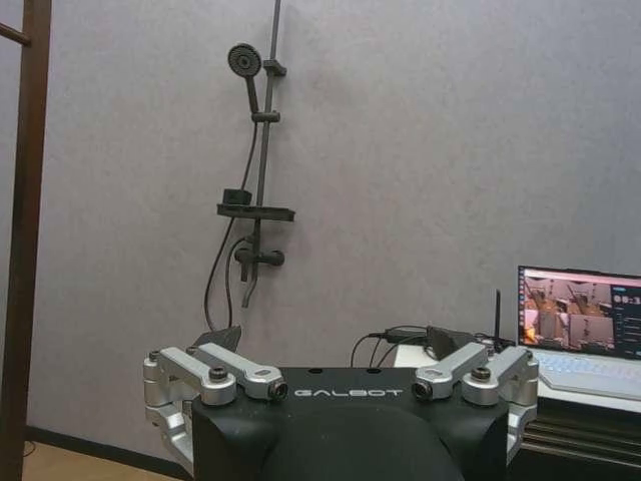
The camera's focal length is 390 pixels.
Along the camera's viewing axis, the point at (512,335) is 128.2 cm out.
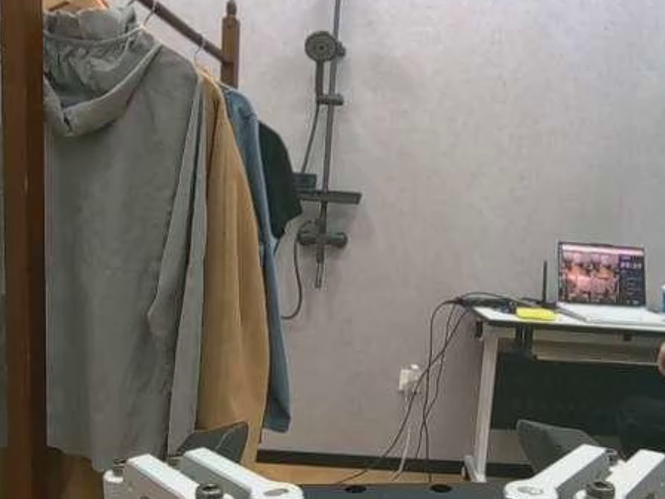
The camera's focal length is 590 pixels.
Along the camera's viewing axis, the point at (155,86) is 87.9 cm out.
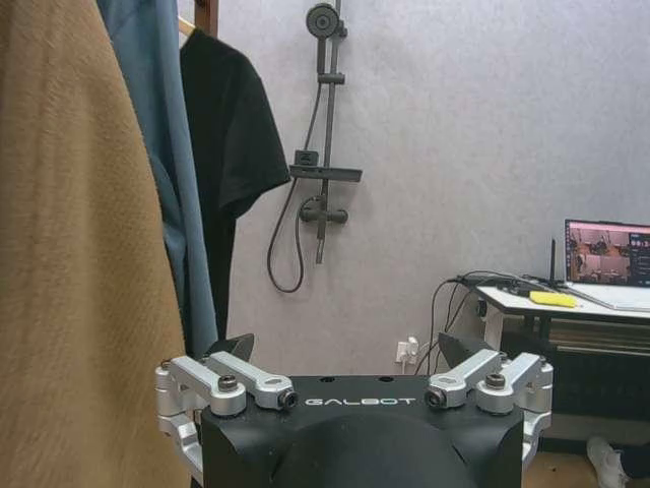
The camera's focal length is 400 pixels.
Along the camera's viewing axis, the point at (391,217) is 164.0 cm out.
